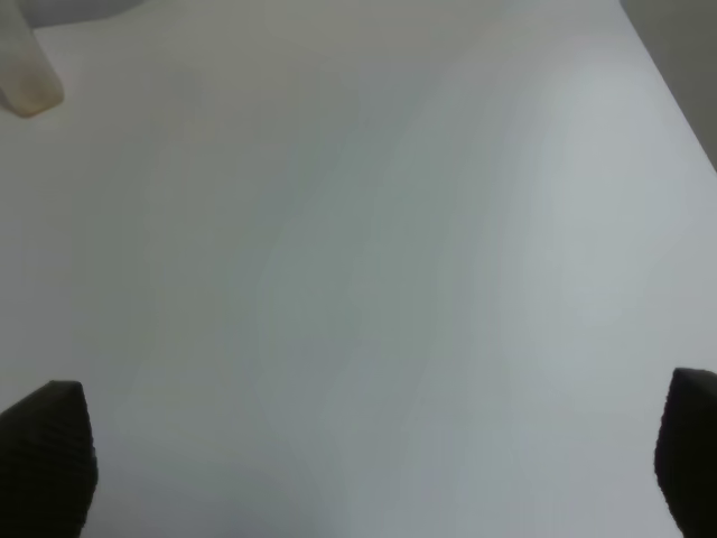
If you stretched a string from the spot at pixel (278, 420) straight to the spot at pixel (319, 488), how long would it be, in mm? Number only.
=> 41
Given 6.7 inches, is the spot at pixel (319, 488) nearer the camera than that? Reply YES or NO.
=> NO
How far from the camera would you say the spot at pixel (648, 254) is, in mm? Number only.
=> 387
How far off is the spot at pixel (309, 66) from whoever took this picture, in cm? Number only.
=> 52.5
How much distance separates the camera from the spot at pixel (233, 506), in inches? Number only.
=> 12.4
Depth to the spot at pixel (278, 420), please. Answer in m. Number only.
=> 0.339
